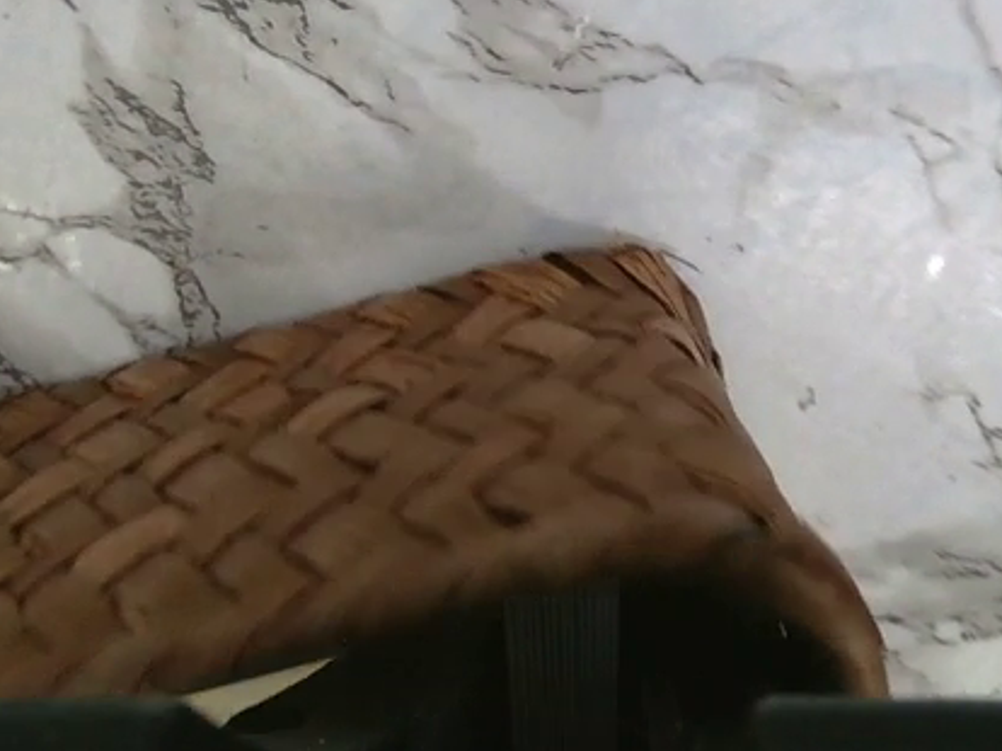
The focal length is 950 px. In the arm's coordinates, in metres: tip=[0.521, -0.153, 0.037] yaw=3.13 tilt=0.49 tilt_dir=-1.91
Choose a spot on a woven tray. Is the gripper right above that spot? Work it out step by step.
Woven tray: at (185, 522)
Where the gripper would land: (572, 501)
Error right in the picture ≈ -0.048 m
Error up in the picture ≈ 0.022 m (as if seen from straight overhead; perspective puts the point's pixel below the landing spot)
Picture right, in the arm's axes = (cos(yaw), sin(yaw)) = (cos(3.13), sin(3.13)) = (-1.000, 0.012)
Picture up, in the arm's axes = (-sin(yaw), cos(yaw)) = (-0.012, -1.000)
Move = error right * picture right + error up * picture up = -0.048 * (-1.000, 0.012) + 0.022 * (-0.012, -1.000) = (0.048, -0.023) m
New position = tip + move = (0.521, -0.153) + (0.048, -0.023) = (0.569, -0.176) m
Distance to move = sqrt(0.048^2 + (-0.023)^2) = 0.053 m
Lined up (within 0.02 m)? 0.053 >= 0.02, so no
